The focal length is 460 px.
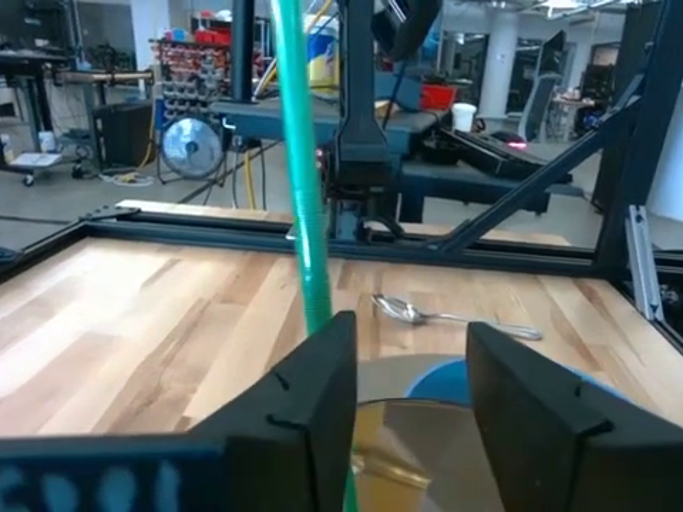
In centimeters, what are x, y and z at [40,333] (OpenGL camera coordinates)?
(-27.5, -7.1, -43.6)

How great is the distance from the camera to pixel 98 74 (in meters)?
4.198

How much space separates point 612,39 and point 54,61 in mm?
4646

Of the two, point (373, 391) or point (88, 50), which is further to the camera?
point (88, 50)

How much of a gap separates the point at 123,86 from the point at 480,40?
10.756 feet

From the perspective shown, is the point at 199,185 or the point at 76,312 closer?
the point at 76,312

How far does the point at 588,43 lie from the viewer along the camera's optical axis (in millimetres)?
3857

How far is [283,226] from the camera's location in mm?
688

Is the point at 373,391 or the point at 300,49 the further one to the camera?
the point at 373,391

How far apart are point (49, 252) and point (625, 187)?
2.390 feet

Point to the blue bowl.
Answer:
(460,383)

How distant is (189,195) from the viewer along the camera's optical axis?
3725 mm

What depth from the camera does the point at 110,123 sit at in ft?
13.486

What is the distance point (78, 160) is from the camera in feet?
13.559

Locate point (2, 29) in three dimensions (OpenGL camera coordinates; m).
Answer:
(-2.521, 1.690, -3.586)

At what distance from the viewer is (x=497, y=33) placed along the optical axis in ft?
12.475

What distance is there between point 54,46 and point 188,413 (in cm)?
445.0

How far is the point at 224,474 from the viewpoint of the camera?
3.6 centimetres
